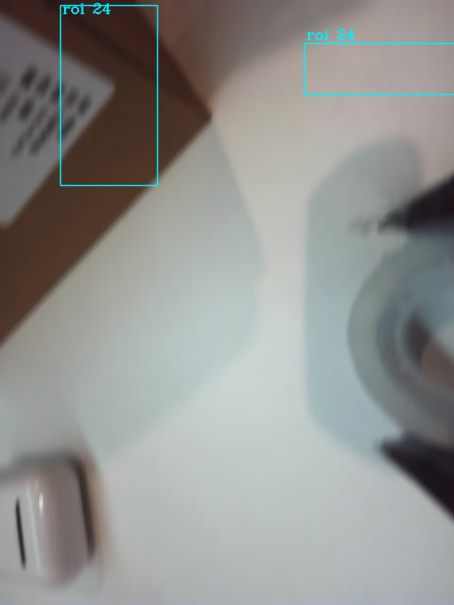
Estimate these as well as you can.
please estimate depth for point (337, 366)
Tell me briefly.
I'd say 12.4 centimetres.
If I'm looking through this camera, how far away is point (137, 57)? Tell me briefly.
Estimated at 11.6 centimetres.
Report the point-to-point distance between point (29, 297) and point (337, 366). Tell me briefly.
Best guess: 12.7 centimetres.
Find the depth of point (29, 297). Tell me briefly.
Its depth is about 17.8 centimetres.
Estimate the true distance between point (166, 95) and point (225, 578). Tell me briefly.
My estimate is 15.1 centimetres.
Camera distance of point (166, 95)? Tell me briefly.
Its depth is about 12.6 centimetres.
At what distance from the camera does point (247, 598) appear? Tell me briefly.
It's about 13.5 centimetres away.
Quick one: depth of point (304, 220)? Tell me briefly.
Its depth is about 13.1 centimetres.
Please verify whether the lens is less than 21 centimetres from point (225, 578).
yes
